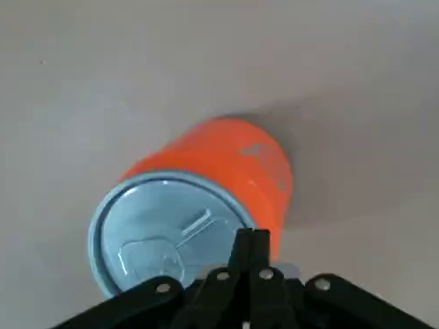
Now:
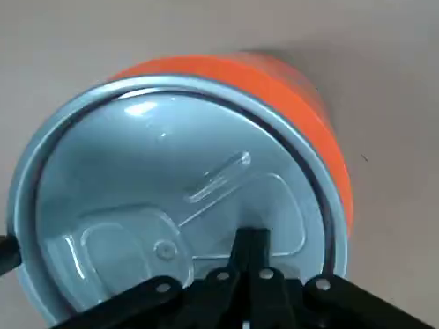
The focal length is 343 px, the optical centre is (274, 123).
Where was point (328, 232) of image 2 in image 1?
hidden
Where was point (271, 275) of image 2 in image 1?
on the gripper
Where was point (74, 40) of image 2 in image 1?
[107, 108]
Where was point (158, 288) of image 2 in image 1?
on the gripper
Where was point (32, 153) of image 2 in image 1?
[100, 208]
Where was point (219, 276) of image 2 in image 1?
on the gripper
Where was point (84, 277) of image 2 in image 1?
[127, 273]
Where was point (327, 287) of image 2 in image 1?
on the gripper
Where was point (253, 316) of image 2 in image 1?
on the gripper
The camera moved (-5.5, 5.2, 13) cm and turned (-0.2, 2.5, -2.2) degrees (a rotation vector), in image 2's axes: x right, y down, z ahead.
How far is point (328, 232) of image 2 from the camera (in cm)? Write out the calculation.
Match in image 1: hidden, so can't triangulate
Depth by eye ≈ 15.0 cm
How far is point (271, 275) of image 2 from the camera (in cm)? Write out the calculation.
Match in image 1: it moves with the camera, so can't triangulate
Depth by eye ≈ 10.8 cm
